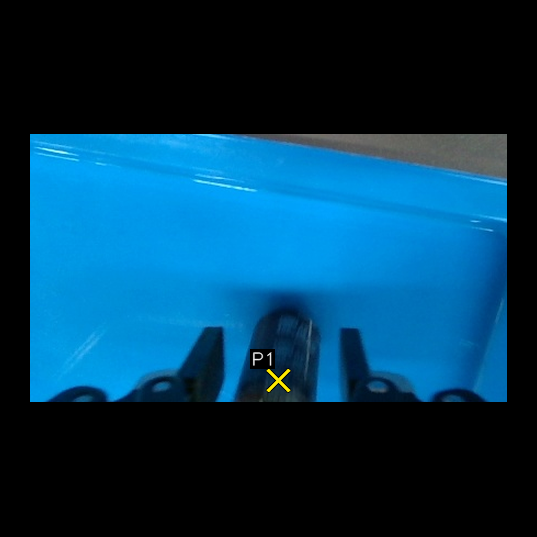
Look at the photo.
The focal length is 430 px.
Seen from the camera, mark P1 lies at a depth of 15 centimeters.
